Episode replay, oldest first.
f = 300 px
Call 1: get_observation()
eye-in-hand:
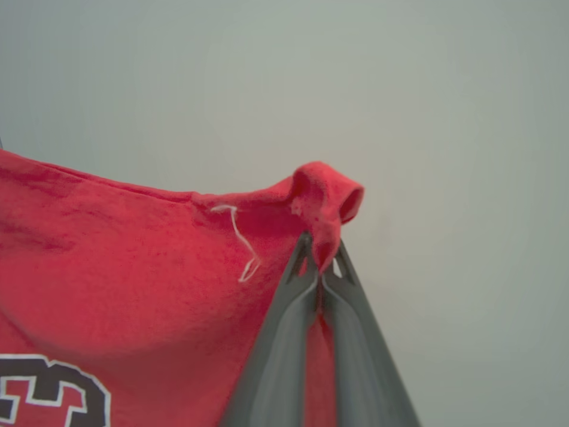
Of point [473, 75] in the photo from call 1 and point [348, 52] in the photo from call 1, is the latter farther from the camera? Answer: Yes
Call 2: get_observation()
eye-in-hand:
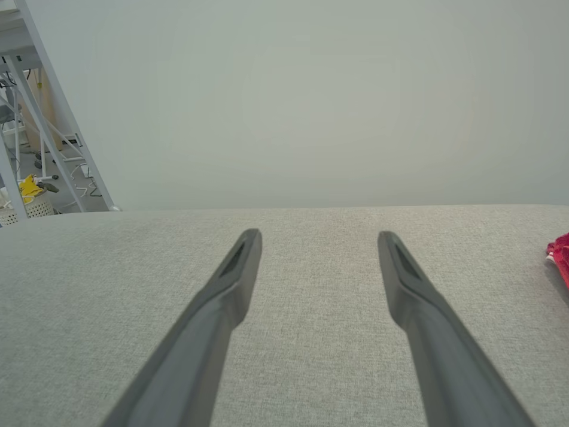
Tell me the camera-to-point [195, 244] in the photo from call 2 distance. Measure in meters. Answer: I'd estimate 0.40 m.
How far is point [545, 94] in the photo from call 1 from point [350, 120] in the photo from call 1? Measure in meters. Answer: 0.20 m
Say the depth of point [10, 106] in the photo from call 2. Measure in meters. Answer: Its depth is about 2.29 m.
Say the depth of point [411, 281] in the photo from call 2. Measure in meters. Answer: Approximately 0.08 m.
